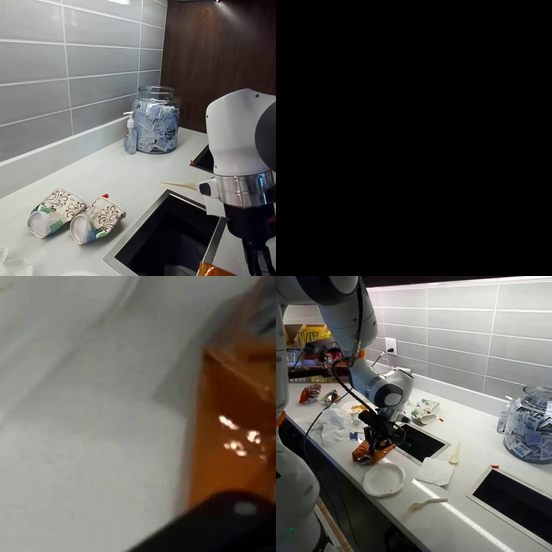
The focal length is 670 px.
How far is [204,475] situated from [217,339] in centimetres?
3.4

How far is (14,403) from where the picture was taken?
152 millimetres

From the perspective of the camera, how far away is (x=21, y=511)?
16.5 cm

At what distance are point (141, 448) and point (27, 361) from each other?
0.035 meters

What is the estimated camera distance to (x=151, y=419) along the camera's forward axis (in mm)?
170

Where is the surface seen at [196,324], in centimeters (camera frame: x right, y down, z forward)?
(1.5, -2.3, 17.2)

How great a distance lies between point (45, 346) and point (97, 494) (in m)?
0.038

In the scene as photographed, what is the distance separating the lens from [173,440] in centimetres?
17.2

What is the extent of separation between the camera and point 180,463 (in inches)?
6.78

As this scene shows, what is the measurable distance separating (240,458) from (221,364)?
2.4 centimetres

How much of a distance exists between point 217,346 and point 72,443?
0.042m

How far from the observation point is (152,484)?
171 millimetres

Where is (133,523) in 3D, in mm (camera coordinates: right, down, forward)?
(-1, 27, 170)

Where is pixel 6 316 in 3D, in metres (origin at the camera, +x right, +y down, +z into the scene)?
(-0.030, -0.023, 0.161)

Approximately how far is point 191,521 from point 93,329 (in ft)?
0.190

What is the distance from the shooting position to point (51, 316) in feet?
0.528

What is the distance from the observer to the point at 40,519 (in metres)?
0.166

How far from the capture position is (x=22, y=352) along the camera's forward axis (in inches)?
6.24
